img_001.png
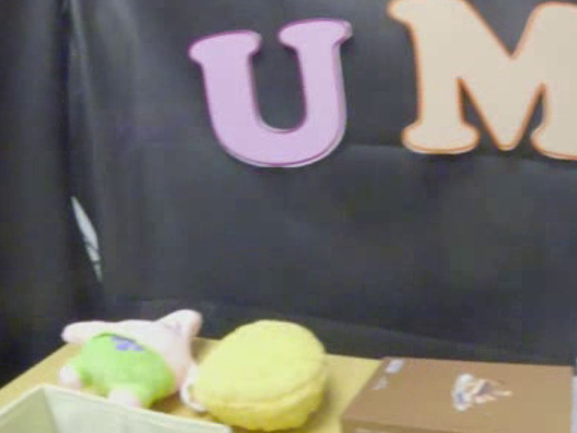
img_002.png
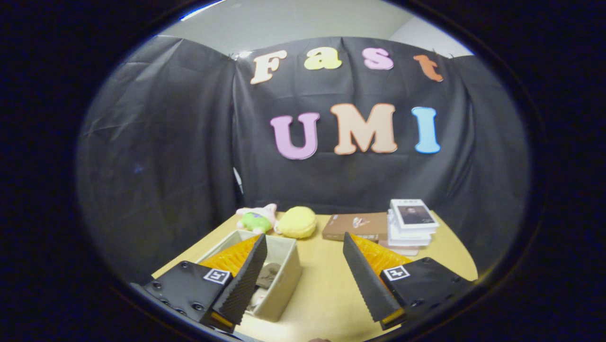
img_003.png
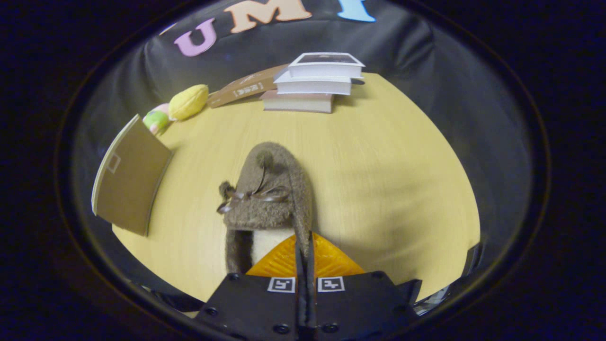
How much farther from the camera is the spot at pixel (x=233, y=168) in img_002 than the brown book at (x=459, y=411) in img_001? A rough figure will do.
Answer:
544mm
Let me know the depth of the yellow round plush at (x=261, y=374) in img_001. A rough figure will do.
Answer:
~527mm
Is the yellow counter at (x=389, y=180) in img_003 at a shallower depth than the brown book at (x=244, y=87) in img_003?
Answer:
yes
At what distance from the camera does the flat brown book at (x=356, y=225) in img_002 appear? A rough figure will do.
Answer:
~574mm
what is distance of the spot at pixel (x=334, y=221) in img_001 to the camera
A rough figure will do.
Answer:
~888mm
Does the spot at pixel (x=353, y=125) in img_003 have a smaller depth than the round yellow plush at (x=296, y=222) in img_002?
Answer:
yes
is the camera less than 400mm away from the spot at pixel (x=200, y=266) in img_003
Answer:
yes
